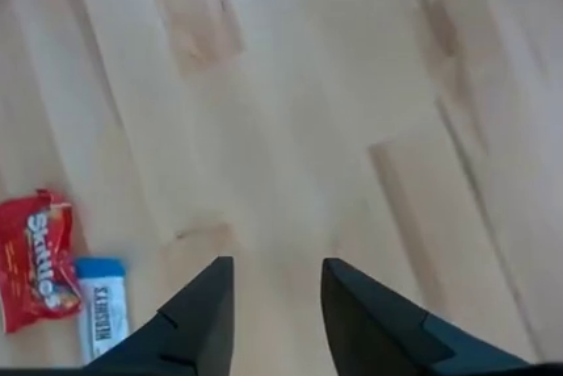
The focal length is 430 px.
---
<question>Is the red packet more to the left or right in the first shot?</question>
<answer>left</answer>
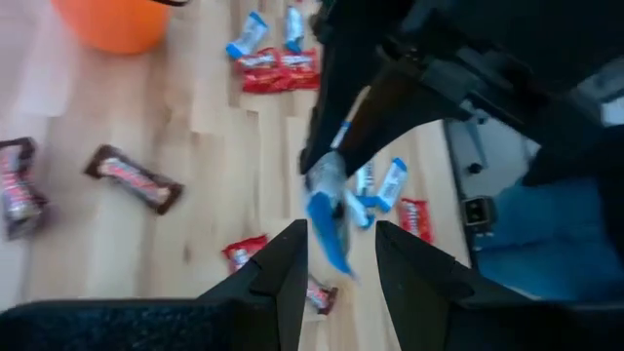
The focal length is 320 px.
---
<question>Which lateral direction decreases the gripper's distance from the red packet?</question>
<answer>right</answer>
